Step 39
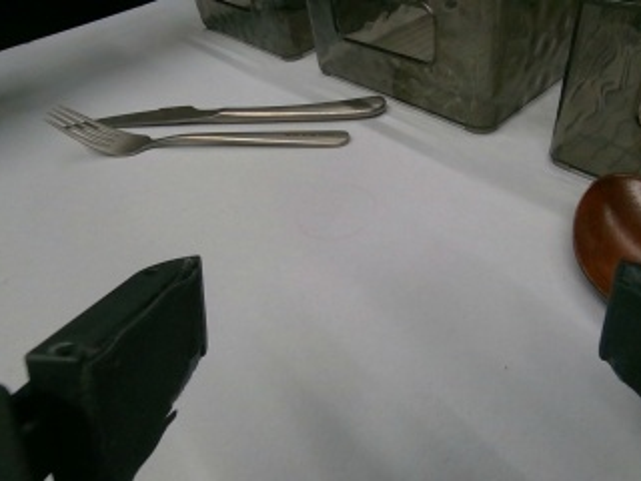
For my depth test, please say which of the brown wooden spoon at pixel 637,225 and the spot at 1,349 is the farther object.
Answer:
Between the brown wooden spoon at pixel 637,225 and the spot at 1,349, the more distant from the lens is the spot at 1,349.
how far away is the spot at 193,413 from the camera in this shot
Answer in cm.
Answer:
The z-distance from the camera to the spot at 193,413 is 15.4 cm.
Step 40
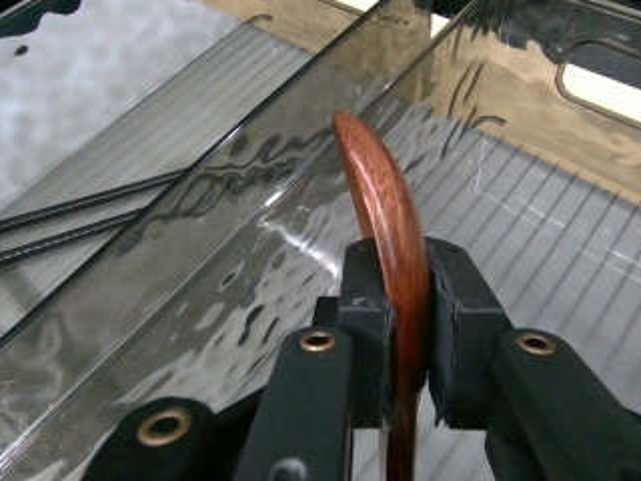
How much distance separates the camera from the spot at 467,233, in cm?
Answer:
The spot at 467,233 sits 19.8 cm from the camera.
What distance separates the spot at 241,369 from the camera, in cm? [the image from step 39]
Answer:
The scene depth at the spot at 241,369 is 16.2 cm.
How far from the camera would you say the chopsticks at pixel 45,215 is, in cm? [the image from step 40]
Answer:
The estimated depth of the chopsticks at pixel 45,215 from the camera is 24.6 cm.
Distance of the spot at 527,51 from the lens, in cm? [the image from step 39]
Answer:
The estimated depth of the spot at 527,51 from the camera is 21.7 cm.
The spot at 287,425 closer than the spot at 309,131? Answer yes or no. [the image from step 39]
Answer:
Yes
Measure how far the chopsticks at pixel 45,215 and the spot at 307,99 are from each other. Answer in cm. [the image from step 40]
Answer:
Between the chopsticks at pixel 45,215 and the spot at 307,99, the distance is 17.0 cm.
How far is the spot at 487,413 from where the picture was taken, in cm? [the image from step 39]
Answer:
The distance from the camera to the spot at 487,413 comes out to 13.2 cm.
